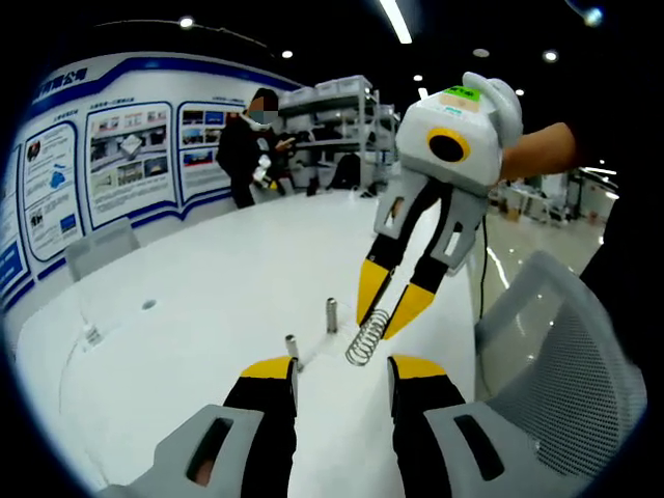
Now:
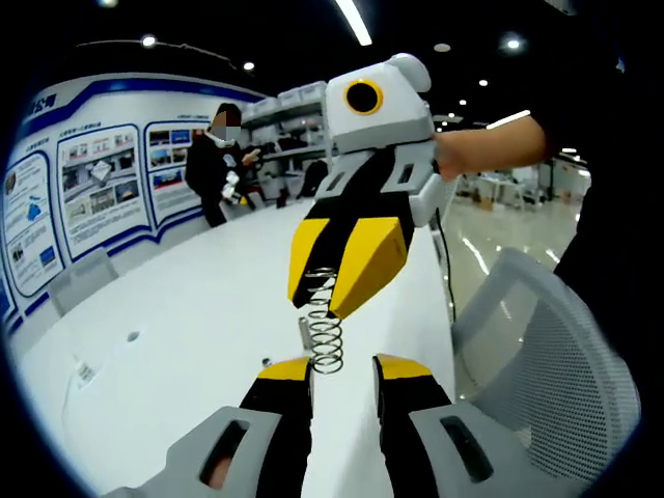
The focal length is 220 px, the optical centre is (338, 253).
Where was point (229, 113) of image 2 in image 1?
[267, 99]
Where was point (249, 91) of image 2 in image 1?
[285, 79]
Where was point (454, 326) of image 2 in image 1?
[479, 324]
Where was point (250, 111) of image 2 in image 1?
[286, 99]
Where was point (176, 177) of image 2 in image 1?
[207, 157]
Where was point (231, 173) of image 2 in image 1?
[264, 157]
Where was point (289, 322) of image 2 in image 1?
[316, 303]
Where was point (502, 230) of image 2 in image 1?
[526, 243]
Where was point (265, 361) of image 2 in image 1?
[288, 338]
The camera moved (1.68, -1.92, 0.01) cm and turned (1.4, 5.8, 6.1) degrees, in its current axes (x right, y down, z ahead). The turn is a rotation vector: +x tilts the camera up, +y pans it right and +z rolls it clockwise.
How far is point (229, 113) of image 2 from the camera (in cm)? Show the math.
Same point in image 1: (267, 99)
Lens distortion: too large to triangulate
Depth ~ 121.7 cm
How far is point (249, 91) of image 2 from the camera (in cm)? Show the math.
Same point in image 1: (285, 79)
Lens distortion: too large to triangulate
Depth ~ 255.7 cm
